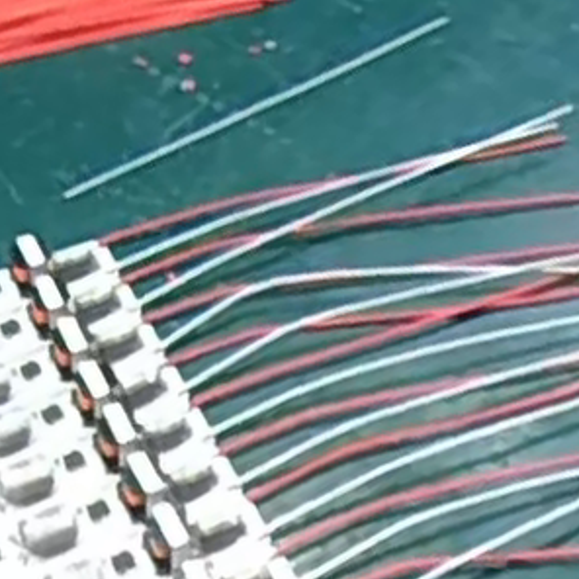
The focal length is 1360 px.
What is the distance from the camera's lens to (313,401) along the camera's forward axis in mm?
348

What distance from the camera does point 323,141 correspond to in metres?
0.407

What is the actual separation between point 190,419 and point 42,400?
0.124 ft

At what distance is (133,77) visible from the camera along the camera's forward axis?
16.49 inches

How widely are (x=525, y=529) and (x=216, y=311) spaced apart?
0.095 meters

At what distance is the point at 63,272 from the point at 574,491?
14.3 cm

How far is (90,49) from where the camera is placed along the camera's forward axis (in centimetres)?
42.3

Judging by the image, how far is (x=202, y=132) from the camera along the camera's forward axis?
1.334ft

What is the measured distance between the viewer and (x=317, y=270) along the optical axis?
1.228 ft

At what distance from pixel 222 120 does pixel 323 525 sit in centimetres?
13.8

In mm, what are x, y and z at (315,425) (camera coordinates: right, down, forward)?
(6, 34, 345)

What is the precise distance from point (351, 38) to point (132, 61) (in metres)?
0.071

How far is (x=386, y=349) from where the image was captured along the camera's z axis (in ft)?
1.185

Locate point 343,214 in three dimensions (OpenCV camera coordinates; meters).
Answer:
(0.015, -0.021, 0.388)

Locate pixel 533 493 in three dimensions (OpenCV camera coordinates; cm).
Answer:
(5.8, 4.9, 33.7)

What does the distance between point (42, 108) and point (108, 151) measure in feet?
0.092

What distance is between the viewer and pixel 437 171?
39.9 cm

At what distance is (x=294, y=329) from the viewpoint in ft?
1.189
